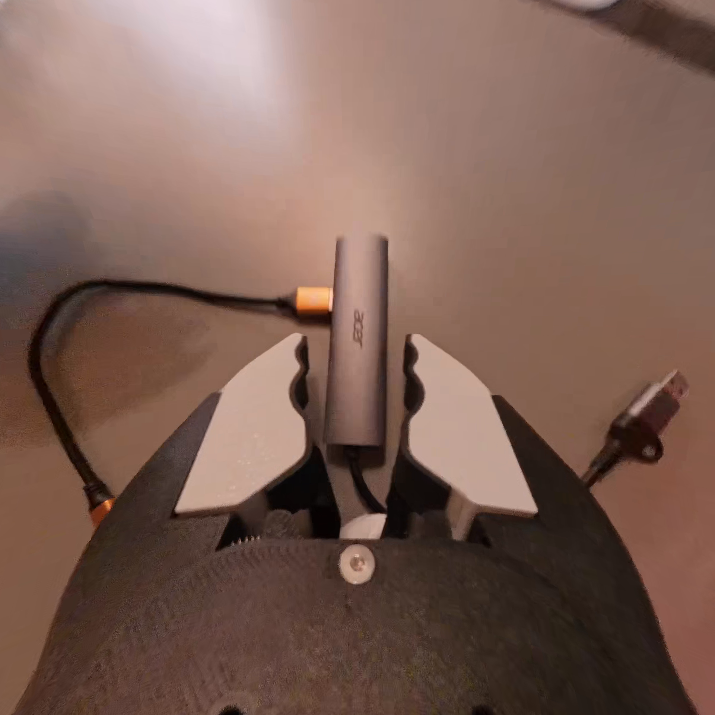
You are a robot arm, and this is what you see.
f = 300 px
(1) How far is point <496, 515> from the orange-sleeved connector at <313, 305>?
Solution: 12.6 centimetres
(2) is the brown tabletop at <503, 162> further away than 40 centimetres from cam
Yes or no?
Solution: No
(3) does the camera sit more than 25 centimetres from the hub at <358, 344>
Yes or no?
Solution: No
